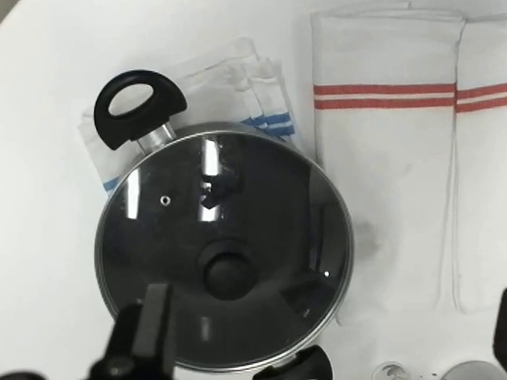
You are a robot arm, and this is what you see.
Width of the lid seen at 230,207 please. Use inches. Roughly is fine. 10 in
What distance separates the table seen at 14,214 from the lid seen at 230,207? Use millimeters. 266 mm
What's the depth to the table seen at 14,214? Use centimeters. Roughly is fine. 66 cm
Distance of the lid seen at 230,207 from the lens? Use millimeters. 540 mm
